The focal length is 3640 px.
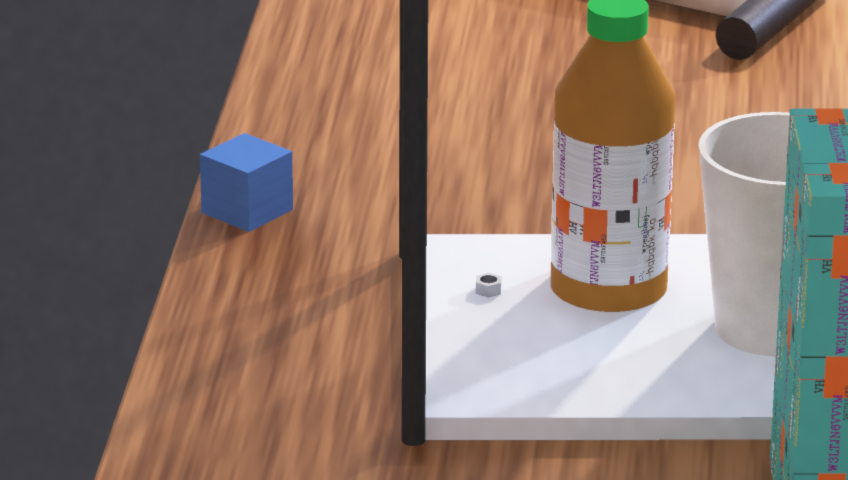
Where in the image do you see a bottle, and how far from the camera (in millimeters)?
(612, 166), 1796 millimeters

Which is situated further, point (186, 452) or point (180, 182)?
point (180, 182)

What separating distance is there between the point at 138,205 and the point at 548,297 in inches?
66.16

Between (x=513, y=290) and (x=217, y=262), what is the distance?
0.163 metres

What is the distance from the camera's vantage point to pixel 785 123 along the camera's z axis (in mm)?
1807

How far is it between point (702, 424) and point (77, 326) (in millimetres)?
1598

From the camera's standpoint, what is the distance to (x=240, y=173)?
6.315ft

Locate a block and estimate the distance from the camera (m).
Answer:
(246, 182), 1.924 m

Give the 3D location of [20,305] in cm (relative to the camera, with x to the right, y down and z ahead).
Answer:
(-36.7, 6.0, 331.1)

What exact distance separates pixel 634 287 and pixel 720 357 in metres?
0.065

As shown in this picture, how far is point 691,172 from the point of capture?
2004 millimetres

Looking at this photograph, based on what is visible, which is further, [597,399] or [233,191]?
[233,191]

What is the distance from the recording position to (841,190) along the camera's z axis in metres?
1.566

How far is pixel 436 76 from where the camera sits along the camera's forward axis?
6.937 feet

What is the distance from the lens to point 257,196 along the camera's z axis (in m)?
1.933

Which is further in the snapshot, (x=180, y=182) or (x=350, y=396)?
(x=180, y=182)

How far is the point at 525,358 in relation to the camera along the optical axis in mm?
1790

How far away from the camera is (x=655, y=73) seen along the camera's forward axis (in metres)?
1.795

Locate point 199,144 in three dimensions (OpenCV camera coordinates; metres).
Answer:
(-0.223, -0.095, 3.612)
